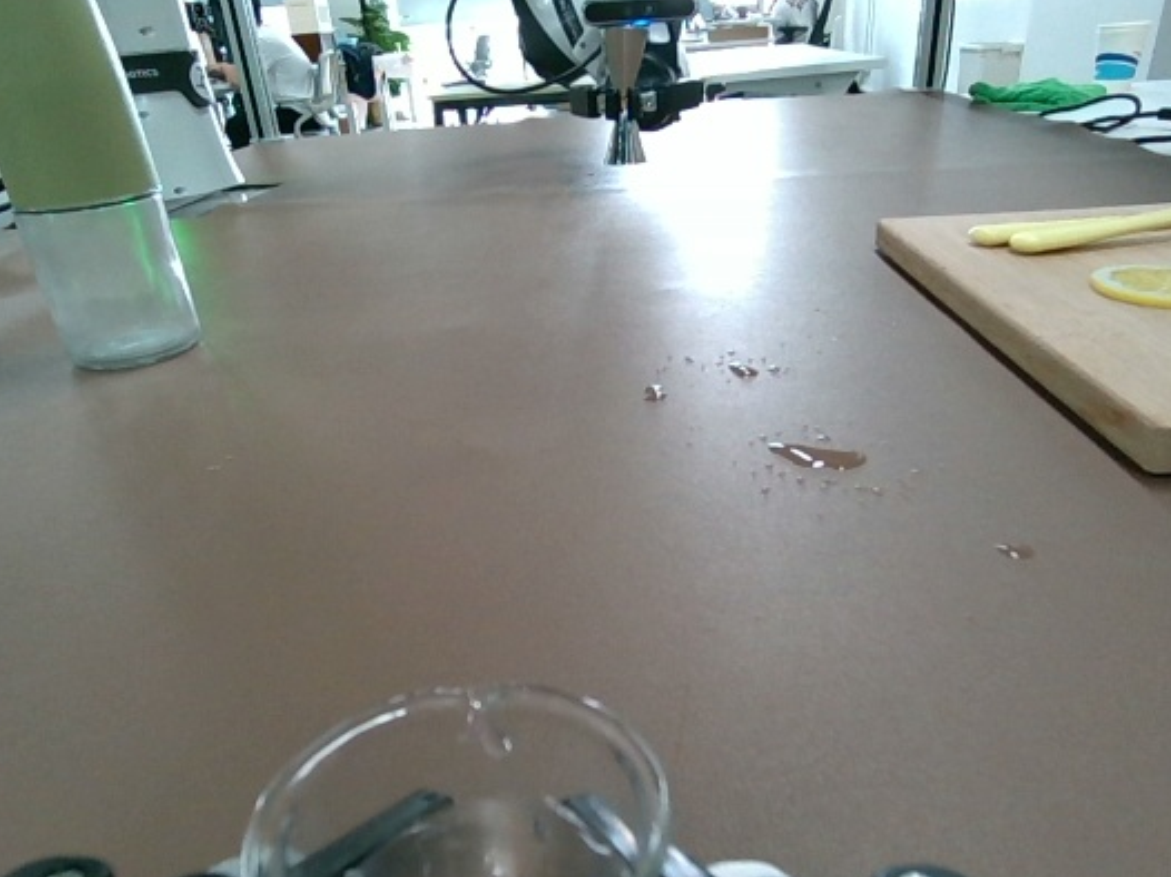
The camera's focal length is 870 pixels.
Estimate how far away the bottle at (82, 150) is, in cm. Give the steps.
Physical size ≈ 6.9 cm
Edge pixels: (3, 178), (142, 130)
Apparent size = √((142 − 3)² + (178 − 130)²) = 147 px
Distance = focal length × physical size / apparent size = 870 × 6.9 / 147 = 40.8 cm
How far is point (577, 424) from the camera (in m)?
0.352
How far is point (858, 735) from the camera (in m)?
0.191
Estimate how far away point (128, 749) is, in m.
0.205
